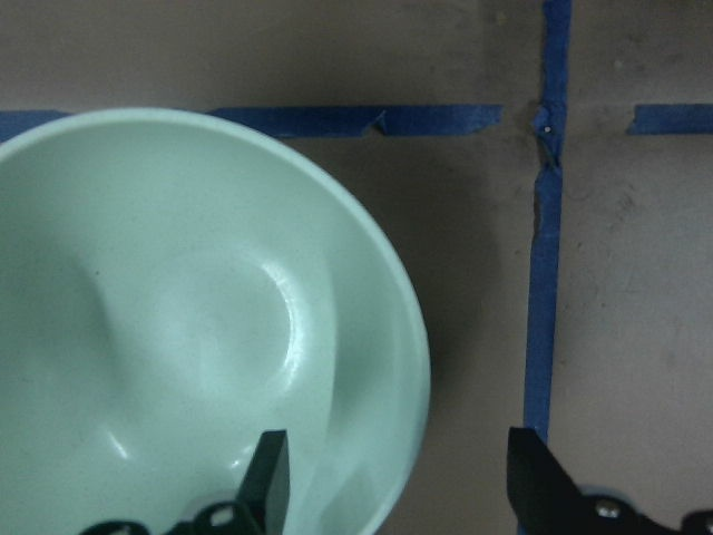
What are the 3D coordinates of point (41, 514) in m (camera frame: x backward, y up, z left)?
(-0.148, -0.071, 0.091)

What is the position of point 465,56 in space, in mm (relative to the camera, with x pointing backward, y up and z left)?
(-170, 70, -35)

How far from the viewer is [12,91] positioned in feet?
0.55

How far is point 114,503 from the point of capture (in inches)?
6.37

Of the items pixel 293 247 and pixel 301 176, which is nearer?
pixel 301 176

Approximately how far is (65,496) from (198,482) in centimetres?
3.9

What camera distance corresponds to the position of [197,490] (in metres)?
0.17

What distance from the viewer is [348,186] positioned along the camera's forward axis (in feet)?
0.58

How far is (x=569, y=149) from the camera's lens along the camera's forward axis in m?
0.18

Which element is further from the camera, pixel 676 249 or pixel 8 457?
pixel 676 249

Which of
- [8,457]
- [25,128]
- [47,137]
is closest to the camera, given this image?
[47,137]

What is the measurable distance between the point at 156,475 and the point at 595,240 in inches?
6.69

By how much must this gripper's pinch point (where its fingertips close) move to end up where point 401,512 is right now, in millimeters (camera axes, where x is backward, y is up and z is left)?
(-37, -35, -4)

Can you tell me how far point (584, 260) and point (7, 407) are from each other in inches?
7.52

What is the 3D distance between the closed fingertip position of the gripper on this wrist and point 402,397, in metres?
0.03

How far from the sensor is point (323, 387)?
0.17 meters

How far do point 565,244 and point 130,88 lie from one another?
0.16m

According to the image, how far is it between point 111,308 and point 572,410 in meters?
0.17

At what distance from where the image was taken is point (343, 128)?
0.566ft

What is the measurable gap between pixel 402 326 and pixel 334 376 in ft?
0.15

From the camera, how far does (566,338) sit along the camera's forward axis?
0.616 ft

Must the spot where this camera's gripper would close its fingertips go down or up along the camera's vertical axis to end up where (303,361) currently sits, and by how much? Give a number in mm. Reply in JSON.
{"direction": "up", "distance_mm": 26}

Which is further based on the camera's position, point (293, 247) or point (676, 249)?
point (676, 249)

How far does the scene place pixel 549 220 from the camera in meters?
0.18

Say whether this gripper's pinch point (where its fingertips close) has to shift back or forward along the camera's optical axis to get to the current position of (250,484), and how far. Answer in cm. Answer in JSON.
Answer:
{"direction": "back", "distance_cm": 3.8}

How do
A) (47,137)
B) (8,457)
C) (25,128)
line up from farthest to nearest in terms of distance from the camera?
1. (25,128)
2. (8,457)
3. (47,137)

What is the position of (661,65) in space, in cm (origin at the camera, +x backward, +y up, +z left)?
(-17.3, 6.8, -10.2)
